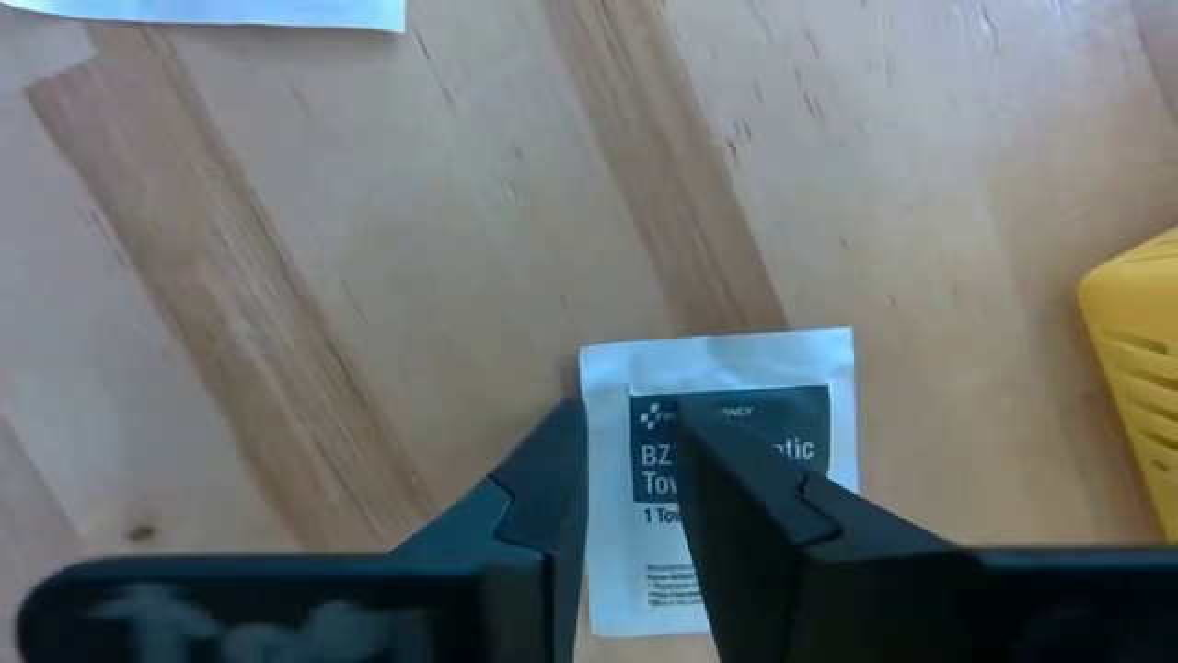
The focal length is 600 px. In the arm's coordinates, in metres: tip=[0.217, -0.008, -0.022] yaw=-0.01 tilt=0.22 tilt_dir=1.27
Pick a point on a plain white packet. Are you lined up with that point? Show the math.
Plain white packet: pixel (783, 371)
Where the gripper would land: (644, 429)
Offset right in the image ≈ 0.022 m
Offset up in the image ≈ 0.013 m
Image right, in the arm's axes = (cos(yaw), sin(yaw)) = (cos(-0.01), sin(-0.01)) = (1.000, -0.010)
Image up, in the arm's axes = (-sin(yaw), cos(yaw)) = (0.010, 1.000)
Move = offset right · image right + offset up · image up = 0.022 · (1.000, -0.010) + 0.013 · (0.010, 1.000) = (0.022, 0.013) m
Target = tip + move = (0.217, -0.008) + (0.022, 0.013) = (0.239, 0.005) m
Length of the move = √(0.022² + 0.013²) = 0.026 m
Lined up (within 0.02 m)? 0.026 ≥ 0.02, so no
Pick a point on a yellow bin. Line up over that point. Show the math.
Yellow bin: pixel (1131, 286)
Where the gripper would land: (644, 429)
Offset right in the image ≈ 0.074 m
Offset up in the image ≈ 0.028 m
Image right, in the arm's axes = (cos(yaw), sin(yaw)) = (cos(-0.01), sin(-0.01)) = (1.000, -0.010)
Image up, in the arm's axes = (-sin(yaw), cos(yaw)) = (0.010, 1.000)
Move = offset right · image right + offset up · image up = 0.074 · (1.000, -0.010) + 0.028 · (0.010, 1.000) = (0.074, 0.027) m
Target = tip + move = (0.217, -0.008) + (0.074, 0.027) = (0.291, 0.019) m
Length of the move = √(0.074² + 0.027²) = 0.079 m
Lined up before moving (within 0.02 m)? 0.079 ≥ 0.02, so no
